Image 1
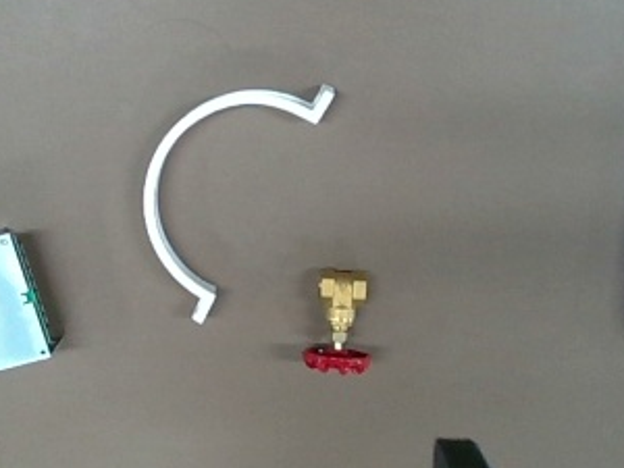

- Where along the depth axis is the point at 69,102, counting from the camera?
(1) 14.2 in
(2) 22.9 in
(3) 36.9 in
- (2) 22.9 in
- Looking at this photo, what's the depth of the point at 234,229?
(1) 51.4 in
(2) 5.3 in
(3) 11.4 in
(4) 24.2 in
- (4) 24.2 in
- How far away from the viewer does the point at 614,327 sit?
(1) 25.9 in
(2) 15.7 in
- (1) 25.9 in
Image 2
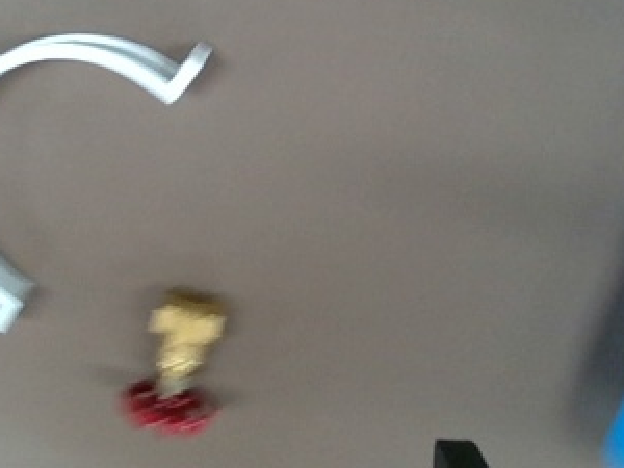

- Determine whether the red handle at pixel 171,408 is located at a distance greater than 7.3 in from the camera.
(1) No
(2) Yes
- (2) Yes
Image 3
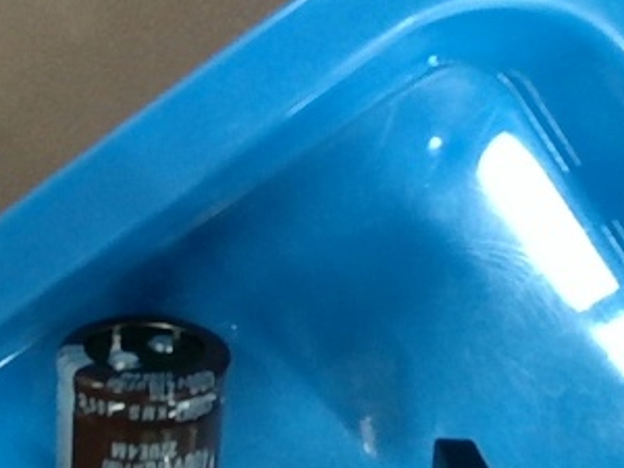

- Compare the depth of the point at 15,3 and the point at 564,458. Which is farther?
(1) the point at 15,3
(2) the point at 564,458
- (2) the point at 564,458
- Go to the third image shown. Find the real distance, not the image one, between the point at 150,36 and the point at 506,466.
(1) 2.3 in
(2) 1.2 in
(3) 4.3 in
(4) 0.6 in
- (3) 4.3 in
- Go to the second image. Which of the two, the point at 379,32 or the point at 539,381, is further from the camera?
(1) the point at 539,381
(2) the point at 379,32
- (1) the point at 539,381
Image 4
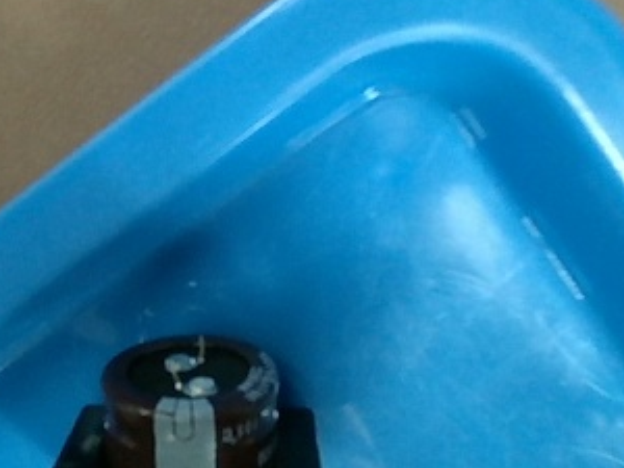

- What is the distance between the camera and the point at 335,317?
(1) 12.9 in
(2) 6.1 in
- (2) 6.1 in
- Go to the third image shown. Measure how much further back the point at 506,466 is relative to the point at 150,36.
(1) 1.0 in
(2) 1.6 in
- (1) 1.0 in
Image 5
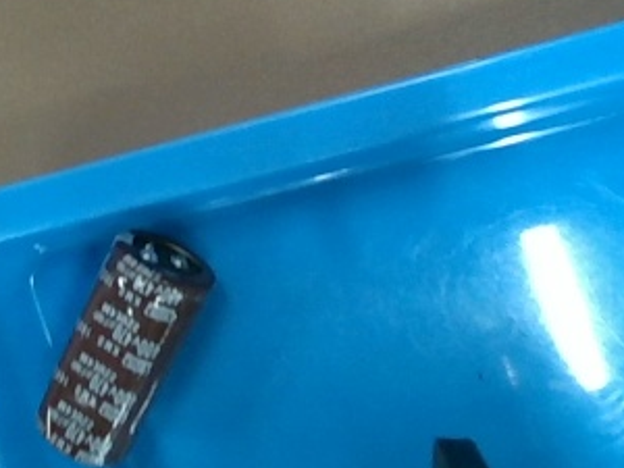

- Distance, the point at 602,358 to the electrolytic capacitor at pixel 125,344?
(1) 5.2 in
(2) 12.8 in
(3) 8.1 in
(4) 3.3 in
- (1) 5.2 in
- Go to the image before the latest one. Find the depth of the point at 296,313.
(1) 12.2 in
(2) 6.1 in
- (2) 6.1 in
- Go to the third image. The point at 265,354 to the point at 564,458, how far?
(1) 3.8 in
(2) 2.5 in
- (2) 2.5 in
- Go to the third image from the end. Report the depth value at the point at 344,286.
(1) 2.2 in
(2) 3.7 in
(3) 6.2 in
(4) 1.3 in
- (3) 6.2 in
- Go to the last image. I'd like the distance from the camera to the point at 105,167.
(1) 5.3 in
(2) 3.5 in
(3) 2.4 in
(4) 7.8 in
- (4) 7.8 in
